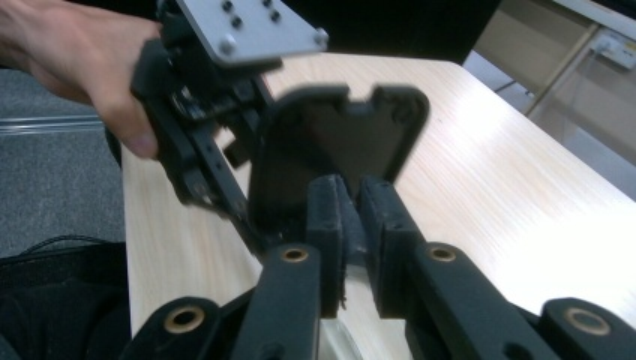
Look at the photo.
Question: Need depth of point [365, 314] from the camera. Use meters.
Answer: 0.232

Question: How far is point [78, 57] from me, looking through this camera (meters)?
Answer: 0.164

Question: Which of point [591, 39] and point [438, 146] is at the front, depth-wise?
Answer: point [438, 146]

Question: need distance point [365, 314] to point [218, 197]
Use meters.
Answer: 0.136

Question: What distance is there between point [438, 146] and point [119, 90] (meters)?
Answer: 0.356

Question: Is point [119, 90] in front of point [38, 303], as seen from the camera? (yes/no)
Answer: Yes

Question: Quick sanity check: point [218, 197] more than 0.4 m out from the camera? (yes/no)
Answer: No

Question: Estimate the real-world distance between point [78, 57] and point [38, 303]. Use meters.
Answer: 0.245

